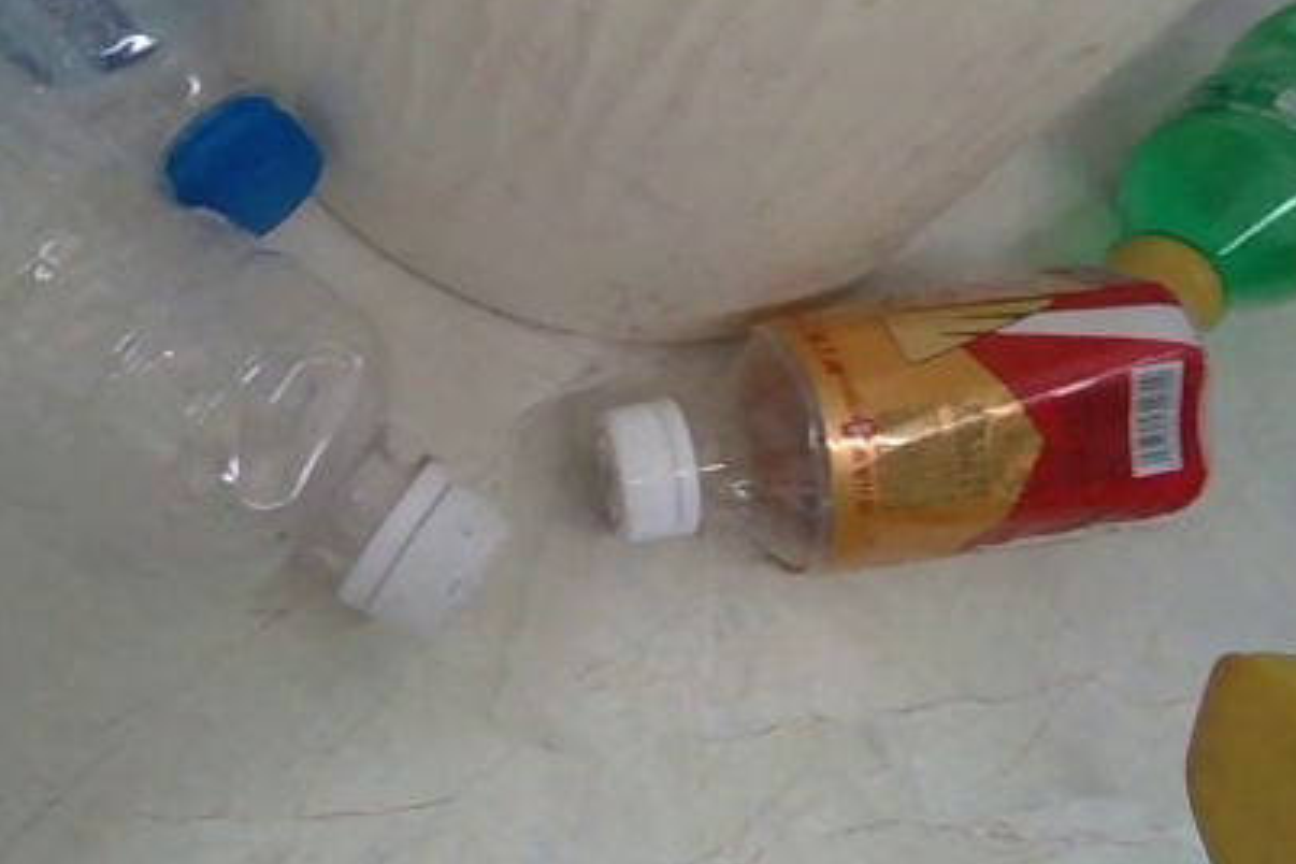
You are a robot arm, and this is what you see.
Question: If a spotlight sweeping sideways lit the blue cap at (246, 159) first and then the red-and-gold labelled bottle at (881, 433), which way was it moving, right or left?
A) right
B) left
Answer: A) right

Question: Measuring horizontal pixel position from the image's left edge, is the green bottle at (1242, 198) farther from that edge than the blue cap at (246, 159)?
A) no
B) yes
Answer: B) yes

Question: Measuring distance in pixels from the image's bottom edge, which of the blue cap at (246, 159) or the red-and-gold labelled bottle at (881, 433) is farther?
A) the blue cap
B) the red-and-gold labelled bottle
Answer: A) the blue cap

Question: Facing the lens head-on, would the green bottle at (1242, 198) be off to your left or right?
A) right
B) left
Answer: B) left

